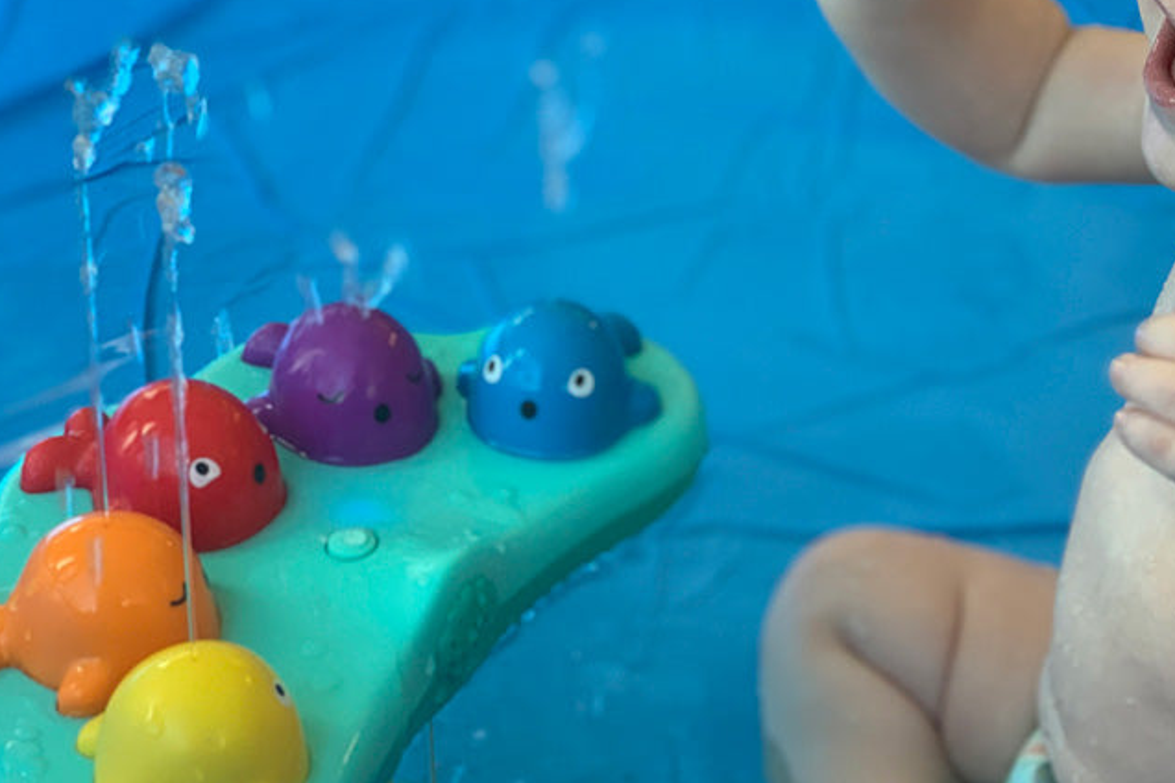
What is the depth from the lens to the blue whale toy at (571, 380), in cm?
98.1
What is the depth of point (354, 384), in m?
0.957
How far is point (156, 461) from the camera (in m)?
0.895
